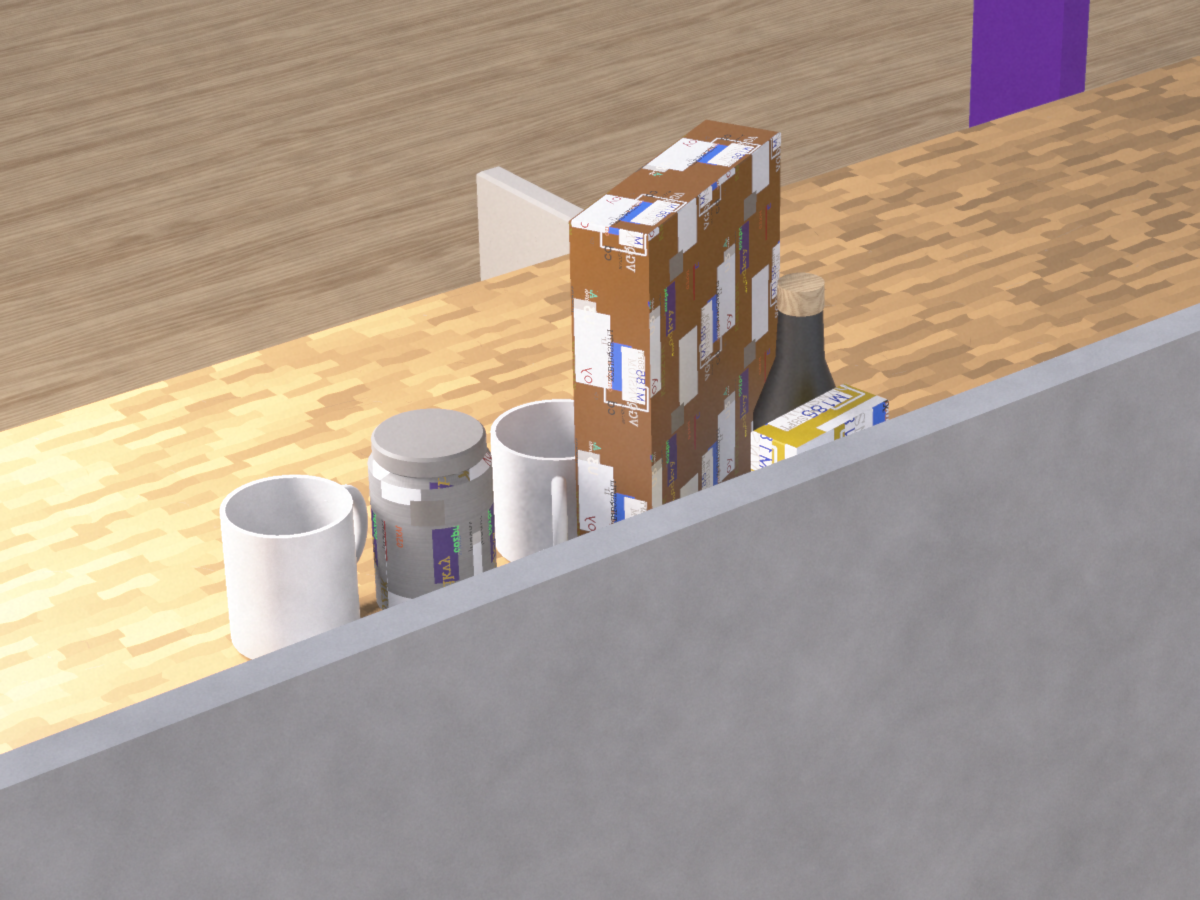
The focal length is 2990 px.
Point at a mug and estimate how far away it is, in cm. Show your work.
Pixel: (291, 559)
Edge pixels: (225, 570), (359, 558)
Apparent size = sqrt((359 - 225)^2 + (570 - 558)^2) = 135 px
True size: about 8.7 cm
Distance from the camera = focal length * true size / apparent size = 2990 * 8.7 / 135 = 192.7 cm
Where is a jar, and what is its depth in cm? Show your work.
Pixel: (430, 503)
Edge pixels: (371, 511), (493, 503)
Apparent size = sqrt((493 - 371)^2 + (511 - 503)^2) = 122 px
True size: about 7.9 cm
Distance from the camera = focal length * true size / apparent size = 2990 * 7.9 / 122 = 193.6 cm
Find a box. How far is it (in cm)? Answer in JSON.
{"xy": [674, 321], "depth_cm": 192.2}
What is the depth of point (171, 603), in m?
2.015
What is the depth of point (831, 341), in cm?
235.9
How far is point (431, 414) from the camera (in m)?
1.970
